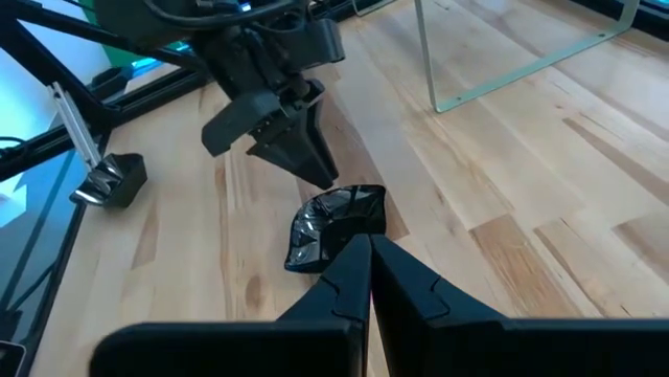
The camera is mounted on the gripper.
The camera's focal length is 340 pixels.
Q: Which is closer to where the photo was taken from, the point at column 493, row 218 or the point at column 591, row 17? Answer in JSON.
A: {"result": "point at column 493, row 218"}
Q: Which is closer to where the photo was taken from, the point at column 315, row 103 or the point at column 56, row 70? Answer in JSON.
A: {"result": "point at column 315, row 103"}
Q: Which is closer to where the photo was taken from, the point at column 54, row 63 or the point at column 150, row 235? Answer in JSON.
A: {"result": "point at column 150, row 235"}
Q: Estimate the distance between the camera and the point at column 498, row 60. In cm, please. Answer in JSON.
A: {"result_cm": 40.5}
Q: How far is the point at column 498, row 60 located from the point at column 591, row 17 (cm)? Answer in JSON.
A: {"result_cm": 11.9}
